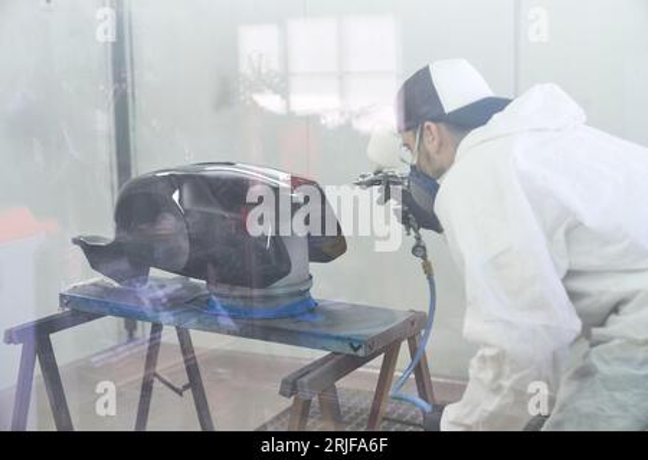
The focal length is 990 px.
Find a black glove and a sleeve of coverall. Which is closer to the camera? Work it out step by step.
Black glove: at (412, 209), depth ≈ 218.3 cm
Sleeve of coverall: at (504, 301), depth ≈ 188.9 cm
Depths: 188.9 < 218.3
Answer: sleeve of coverall
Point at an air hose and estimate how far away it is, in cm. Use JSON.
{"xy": [428, 325], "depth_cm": 222.3}
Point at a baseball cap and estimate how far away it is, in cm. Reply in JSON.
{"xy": [447, 97], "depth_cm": 208.1}
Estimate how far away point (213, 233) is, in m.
2.167
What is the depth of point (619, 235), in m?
1.942
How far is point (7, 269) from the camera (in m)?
2.568
